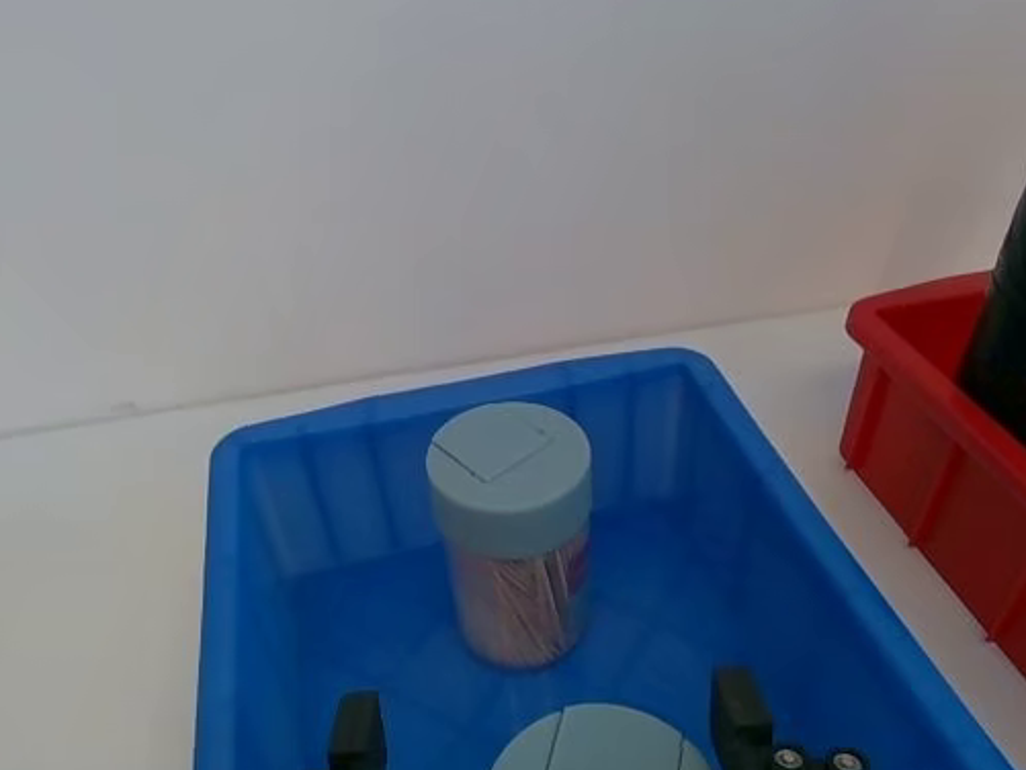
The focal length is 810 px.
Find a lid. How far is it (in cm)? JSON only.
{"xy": [513, 461], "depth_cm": 22.8}
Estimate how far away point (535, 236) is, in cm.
37.1
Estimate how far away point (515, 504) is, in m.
0.216
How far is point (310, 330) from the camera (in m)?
0.375
